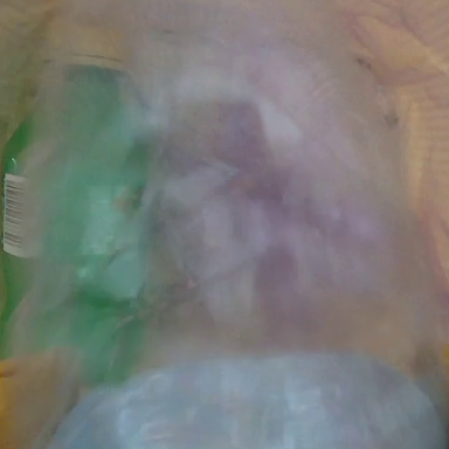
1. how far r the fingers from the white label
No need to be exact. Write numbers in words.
Twelve centimetres.
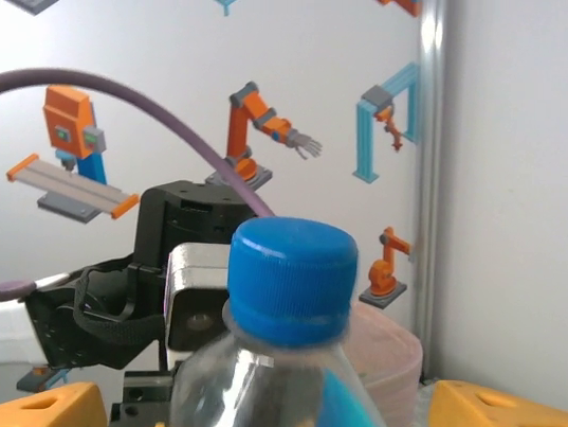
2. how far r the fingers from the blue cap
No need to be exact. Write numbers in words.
Three centimetres.
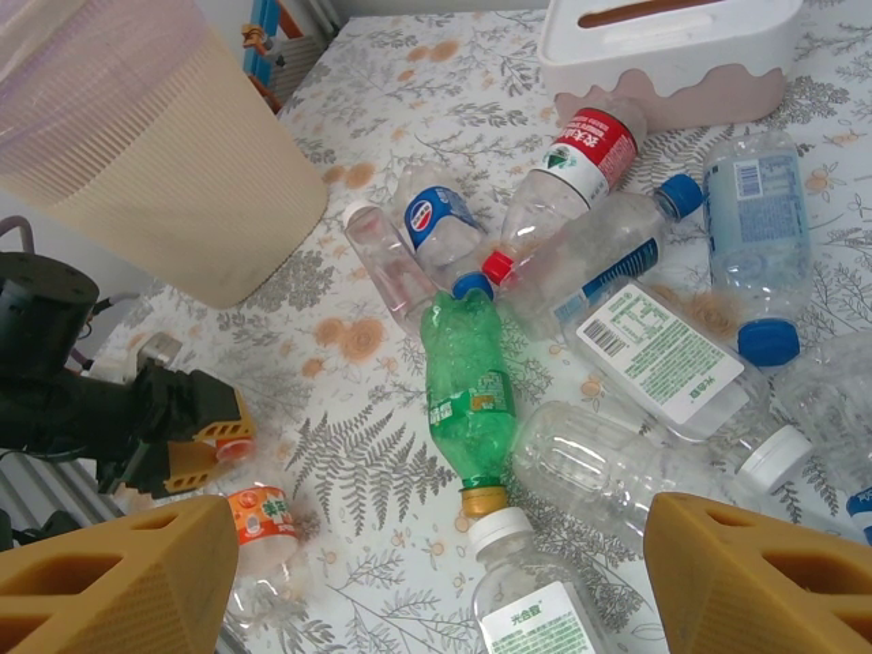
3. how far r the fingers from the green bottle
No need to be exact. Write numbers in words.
Twenty-seven centimetres.
